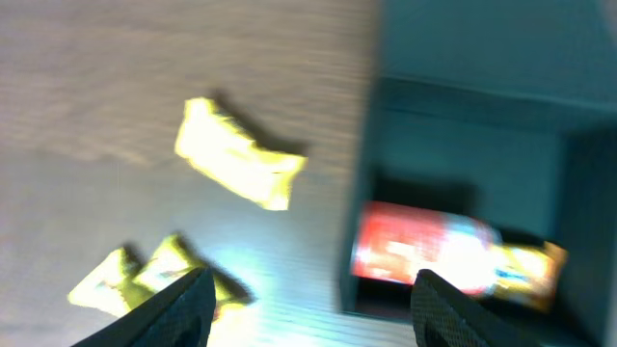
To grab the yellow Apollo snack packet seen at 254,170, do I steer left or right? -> Left.
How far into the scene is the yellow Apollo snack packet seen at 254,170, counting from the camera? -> 28.3 centimetres.
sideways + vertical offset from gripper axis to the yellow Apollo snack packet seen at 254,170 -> Left 5.1 centimetres, then down 5.0 centimetres.
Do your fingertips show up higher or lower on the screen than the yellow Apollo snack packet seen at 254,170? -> Lower.
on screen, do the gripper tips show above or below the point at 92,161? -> Below.
